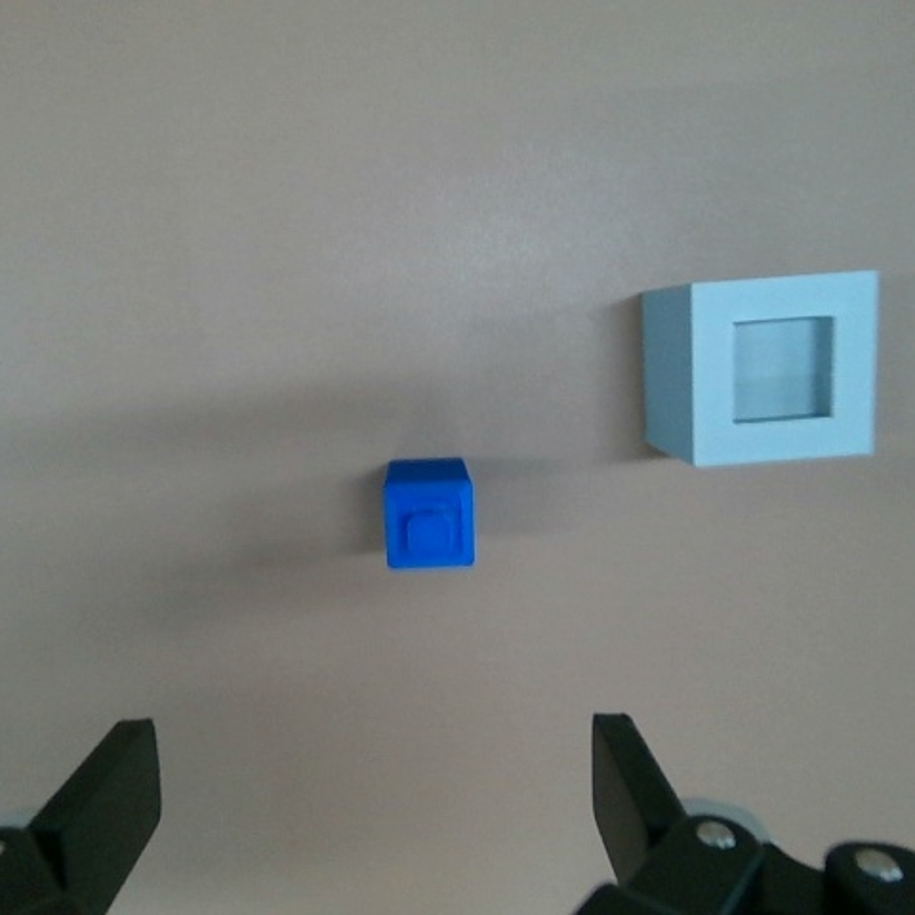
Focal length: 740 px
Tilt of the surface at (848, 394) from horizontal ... 2°
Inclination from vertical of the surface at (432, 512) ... 76°
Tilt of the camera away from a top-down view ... 9°
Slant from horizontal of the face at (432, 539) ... 6°
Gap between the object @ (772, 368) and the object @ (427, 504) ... 10.5 cm
